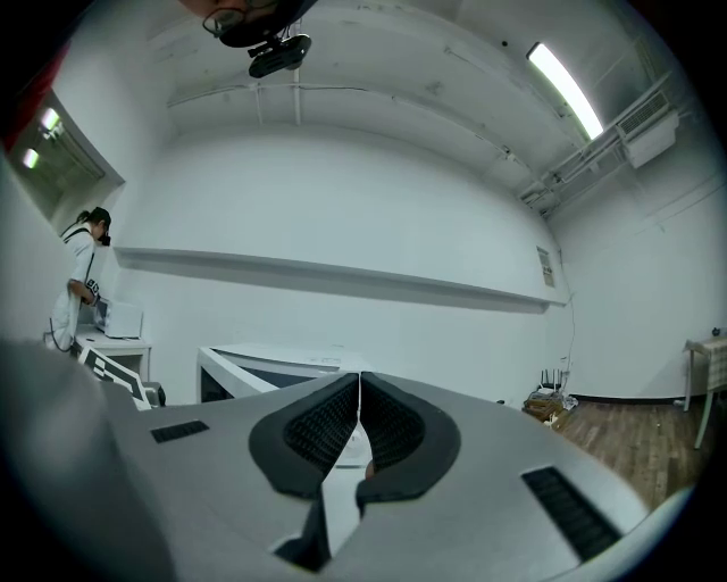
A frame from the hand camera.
Along the camera's viewing axis, the surface at <404, 189> is 1.3m out.
As far as I can tell, the surface at <395, 130> is 1.4m from the camera.
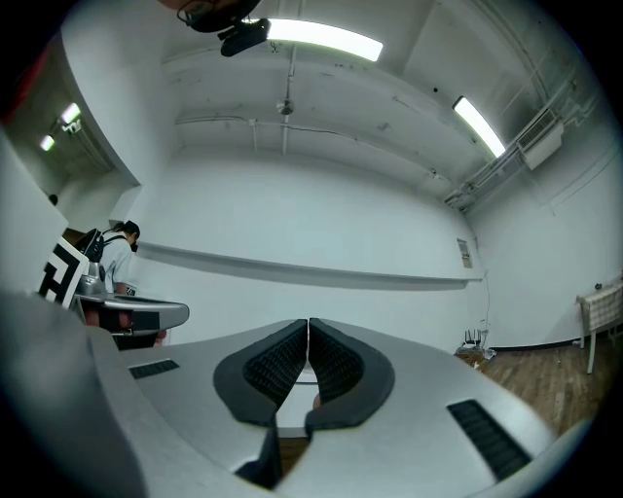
Along the camera's viewing axis, the surface at <363, 153> is 1.8m out.
As far as I can tell, the surface at <392, 298> is 1.5m from the camera.
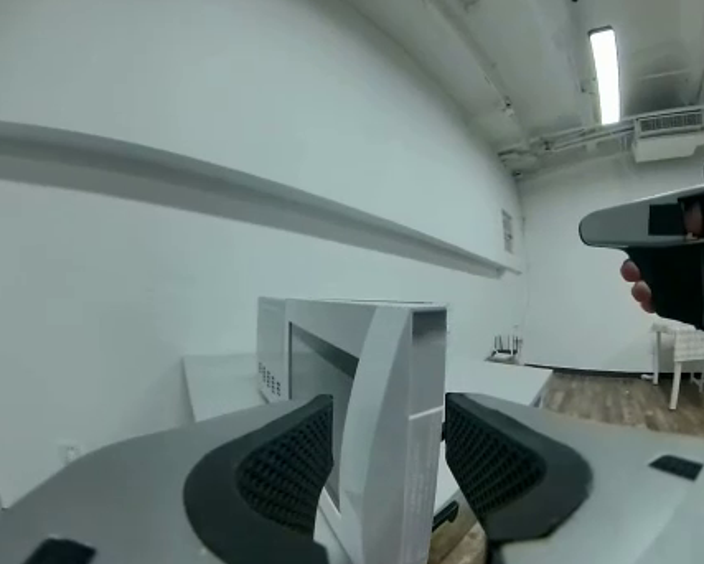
Along the camera's viewing axis, the surface at <579, 269> is 2.4m out.
As far as I can tell, the surface at <241, 294> is 1.0m from the camera.
